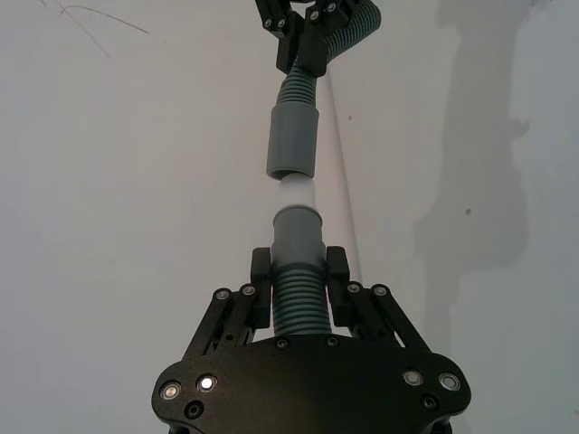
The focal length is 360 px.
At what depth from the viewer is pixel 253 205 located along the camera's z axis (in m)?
0.438

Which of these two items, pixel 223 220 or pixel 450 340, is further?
pixel 223 220

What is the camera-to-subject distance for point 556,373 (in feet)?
0.699

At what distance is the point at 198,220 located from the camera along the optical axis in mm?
421

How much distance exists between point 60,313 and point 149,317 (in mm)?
88

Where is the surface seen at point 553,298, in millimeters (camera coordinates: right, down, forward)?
(170, 52, 227)

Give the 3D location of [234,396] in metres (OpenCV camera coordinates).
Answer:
(-0.015, 0.049, 0.096)

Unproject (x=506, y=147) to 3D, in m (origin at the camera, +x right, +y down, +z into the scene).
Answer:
(0.179, -0.058, 0.290)

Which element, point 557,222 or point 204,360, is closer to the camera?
point 204,360

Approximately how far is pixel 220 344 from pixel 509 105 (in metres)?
0.303

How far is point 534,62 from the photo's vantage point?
0.287m

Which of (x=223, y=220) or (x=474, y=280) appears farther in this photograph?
(x=223, y=220)

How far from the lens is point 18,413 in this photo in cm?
32.4

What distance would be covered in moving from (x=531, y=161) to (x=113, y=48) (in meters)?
0.490

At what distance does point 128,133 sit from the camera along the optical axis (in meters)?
0.432

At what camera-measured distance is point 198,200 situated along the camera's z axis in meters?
0.429

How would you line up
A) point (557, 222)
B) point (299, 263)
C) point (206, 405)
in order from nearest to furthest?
point (206, 405), point (299, 263), point (557, 222)

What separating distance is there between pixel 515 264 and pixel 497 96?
152 millimetres

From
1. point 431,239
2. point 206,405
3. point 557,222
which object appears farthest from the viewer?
point 431,239

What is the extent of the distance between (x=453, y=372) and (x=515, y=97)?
27.7 cm

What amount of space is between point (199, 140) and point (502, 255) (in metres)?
0.352

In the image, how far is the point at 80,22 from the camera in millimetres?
461

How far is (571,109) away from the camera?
253mm
